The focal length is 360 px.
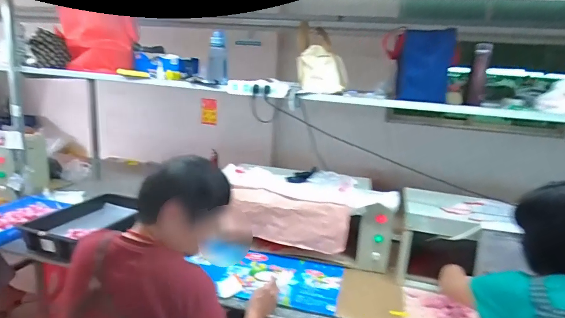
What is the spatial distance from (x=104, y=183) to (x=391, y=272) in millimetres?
1719

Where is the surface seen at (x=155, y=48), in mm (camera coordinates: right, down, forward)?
(-626, -541, 1789)

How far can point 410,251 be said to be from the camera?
1.291 metres

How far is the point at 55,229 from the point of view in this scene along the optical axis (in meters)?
1.529

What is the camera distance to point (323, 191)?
1.430 meters

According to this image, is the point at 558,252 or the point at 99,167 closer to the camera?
the point at 558,252

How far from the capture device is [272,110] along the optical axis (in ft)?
4.522

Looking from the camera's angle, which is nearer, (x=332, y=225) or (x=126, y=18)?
(x=332, y=225)

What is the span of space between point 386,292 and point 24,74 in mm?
1906

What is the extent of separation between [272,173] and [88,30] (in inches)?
39.78

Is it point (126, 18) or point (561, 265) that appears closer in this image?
point (561, 265)

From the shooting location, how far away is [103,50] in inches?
62.29

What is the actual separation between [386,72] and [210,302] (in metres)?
1.142

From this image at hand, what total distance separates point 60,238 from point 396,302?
1.283 metres

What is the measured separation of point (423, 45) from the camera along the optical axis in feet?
4.324

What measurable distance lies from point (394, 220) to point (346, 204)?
0.687 feet

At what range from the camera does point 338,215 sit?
1317 millimetres

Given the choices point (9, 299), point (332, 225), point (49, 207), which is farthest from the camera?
point (9, 299)

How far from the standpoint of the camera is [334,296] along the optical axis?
47.44 inches

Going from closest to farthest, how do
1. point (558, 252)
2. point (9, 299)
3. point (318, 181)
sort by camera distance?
point (558, 252) → point (318, 181) → point (9, 299)

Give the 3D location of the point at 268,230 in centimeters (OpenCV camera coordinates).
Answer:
(-5.2, 27.3, 138.4)

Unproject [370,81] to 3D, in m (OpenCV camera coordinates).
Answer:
(0.386, -0.340, 1.605)

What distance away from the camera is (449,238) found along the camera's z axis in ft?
4.037
